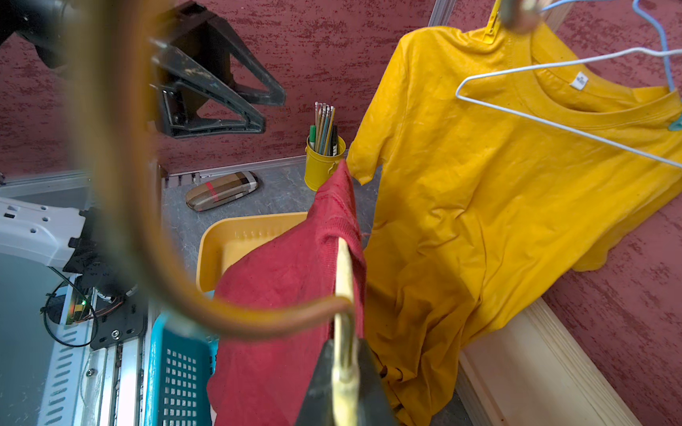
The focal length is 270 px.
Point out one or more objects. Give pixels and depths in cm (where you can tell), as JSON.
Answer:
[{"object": "pencil cup", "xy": [322, 161], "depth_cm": 62.1}, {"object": "wooden hanger", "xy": [343, 269]}]

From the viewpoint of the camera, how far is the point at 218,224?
0.510 meters

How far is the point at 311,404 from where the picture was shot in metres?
0.068

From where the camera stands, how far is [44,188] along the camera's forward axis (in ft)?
1.895

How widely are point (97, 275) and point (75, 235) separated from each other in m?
0.067

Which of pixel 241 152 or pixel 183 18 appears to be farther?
pixel 241 152

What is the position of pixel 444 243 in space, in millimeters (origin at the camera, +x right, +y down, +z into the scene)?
(203, 55, 526)

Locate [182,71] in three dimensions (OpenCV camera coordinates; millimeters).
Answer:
(-110, -92, 182)

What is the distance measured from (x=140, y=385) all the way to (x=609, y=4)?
890 millimetres

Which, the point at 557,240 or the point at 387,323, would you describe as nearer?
the point at 557,240

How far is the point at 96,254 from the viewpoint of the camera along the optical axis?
37.5cm

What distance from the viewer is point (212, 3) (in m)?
0.487

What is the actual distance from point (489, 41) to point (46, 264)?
1.967 ft

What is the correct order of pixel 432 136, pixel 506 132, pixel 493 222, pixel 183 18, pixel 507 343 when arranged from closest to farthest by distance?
pixel 183 18, pixel 506 132, pixel 432 136, pixel 493 222, pixel 507 343

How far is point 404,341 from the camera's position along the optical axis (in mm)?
475

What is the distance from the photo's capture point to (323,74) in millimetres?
674

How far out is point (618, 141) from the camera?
335mm

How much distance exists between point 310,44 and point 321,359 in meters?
0.668
